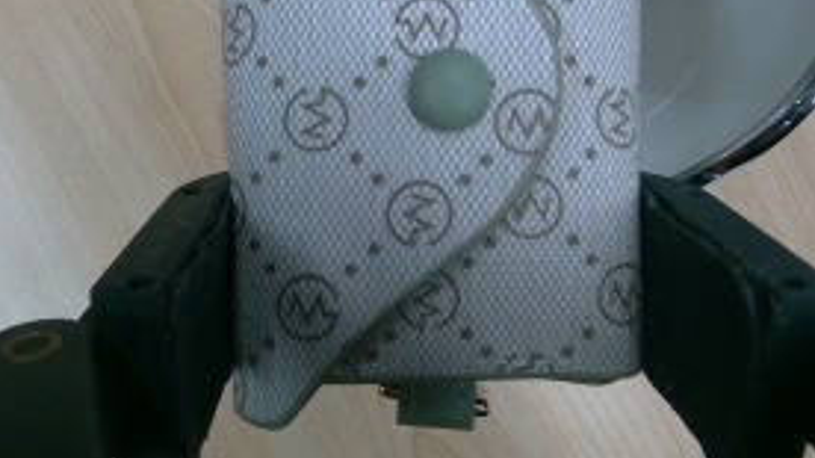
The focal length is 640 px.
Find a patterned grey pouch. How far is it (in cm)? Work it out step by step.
Pixel: (426, 116)
Opposite edges: (231, 124), (633, 124)
Apparent span = 633 - 231 = 402 px
Physical span ≈ 4.9 cm
Distance from the camera = focal length · physical span / apparent span = 640 · 4.9 / 402 = 7.8 cm
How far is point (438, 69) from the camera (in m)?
0.074
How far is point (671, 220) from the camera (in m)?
0.080
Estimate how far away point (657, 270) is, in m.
0.082
